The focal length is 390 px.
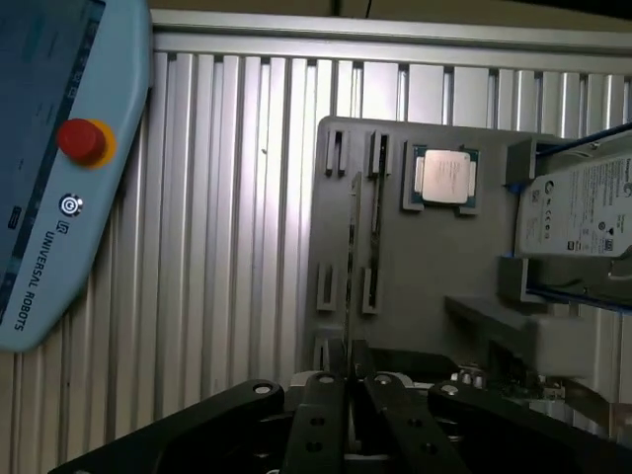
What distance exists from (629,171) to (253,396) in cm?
23.7

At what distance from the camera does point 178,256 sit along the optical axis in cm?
33.2

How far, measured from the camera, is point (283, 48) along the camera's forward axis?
334mm

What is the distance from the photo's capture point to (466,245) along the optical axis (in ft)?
1.074

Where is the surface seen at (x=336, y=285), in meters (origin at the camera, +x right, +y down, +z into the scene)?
(0.017, 0.036, 0.313)

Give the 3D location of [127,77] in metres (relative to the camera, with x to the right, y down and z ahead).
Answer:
(-0.142, -0.125, 0.293)

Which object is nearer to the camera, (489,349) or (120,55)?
(120,55)

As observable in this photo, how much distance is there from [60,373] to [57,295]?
3.17 inches

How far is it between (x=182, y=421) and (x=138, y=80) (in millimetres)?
284

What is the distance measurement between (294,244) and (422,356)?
0.447ft

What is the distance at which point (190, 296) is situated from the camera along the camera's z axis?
0.332 metres

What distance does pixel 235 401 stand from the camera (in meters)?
0.096

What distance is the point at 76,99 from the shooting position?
290 millimetres

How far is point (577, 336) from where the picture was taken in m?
0.189

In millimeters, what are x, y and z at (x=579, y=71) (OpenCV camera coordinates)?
(233, -150, 339)

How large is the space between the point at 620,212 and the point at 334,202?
7.52 inches

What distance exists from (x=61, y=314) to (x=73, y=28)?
22.2cm

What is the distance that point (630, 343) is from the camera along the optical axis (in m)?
0.340

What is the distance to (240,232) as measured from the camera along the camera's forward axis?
334mm

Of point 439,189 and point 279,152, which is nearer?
point 439,189

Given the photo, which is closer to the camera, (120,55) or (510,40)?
(120,55)
